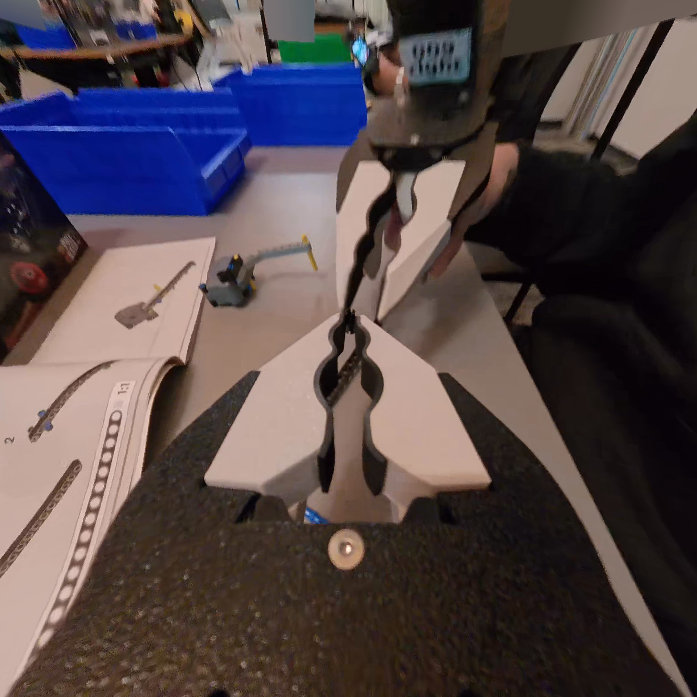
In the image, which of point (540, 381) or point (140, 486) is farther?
point (540, 381)

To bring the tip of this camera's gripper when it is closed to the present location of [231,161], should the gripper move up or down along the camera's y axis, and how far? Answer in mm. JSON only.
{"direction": "up", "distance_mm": 264}

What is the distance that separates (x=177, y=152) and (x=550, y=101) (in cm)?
419.2

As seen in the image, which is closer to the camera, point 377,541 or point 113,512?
point 377,541

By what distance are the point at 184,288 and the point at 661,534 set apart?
1.343ft

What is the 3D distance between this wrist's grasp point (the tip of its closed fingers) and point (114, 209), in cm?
44.9

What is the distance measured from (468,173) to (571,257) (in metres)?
0.166

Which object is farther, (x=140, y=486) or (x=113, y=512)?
(x=113, y=512)

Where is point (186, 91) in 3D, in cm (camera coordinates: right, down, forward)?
(-25.4, -40.2, 45.7)

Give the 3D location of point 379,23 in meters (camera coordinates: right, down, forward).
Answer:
(0.247, -2.557, 2.298)

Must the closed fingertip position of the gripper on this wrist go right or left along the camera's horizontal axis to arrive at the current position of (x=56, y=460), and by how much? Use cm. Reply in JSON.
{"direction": "left", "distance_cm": 17.4}

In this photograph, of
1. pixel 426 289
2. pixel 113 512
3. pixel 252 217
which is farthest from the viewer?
pixel 252 217

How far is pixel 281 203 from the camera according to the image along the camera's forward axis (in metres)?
0.431

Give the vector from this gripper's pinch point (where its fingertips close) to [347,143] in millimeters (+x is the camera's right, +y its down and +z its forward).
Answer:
(-2, -411, 454)

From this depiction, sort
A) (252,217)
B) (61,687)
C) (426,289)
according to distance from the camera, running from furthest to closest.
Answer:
(252,217) > (426,289) > (61,687)

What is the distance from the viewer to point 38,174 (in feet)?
1.213

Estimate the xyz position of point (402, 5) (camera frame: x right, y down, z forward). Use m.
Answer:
(0.027, -0.174, 0.148)

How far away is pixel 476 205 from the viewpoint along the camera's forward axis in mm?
205

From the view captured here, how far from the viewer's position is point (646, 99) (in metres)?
2.226

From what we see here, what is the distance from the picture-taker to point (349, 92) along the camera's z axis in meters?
0.541

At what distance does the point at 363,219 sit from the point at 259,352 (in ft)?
0.455

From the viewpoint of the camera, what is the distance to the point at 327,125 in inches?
22.94

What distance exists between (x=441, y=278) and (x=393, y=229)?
104 millimetres

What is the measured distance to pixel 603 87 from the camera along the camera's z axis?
2.581 metres

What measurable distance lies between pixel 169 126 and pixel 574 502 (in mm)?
705

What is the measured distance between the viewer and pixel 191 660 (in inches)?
1.53

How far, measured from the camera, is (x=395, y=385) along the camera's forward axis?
91 millimetres
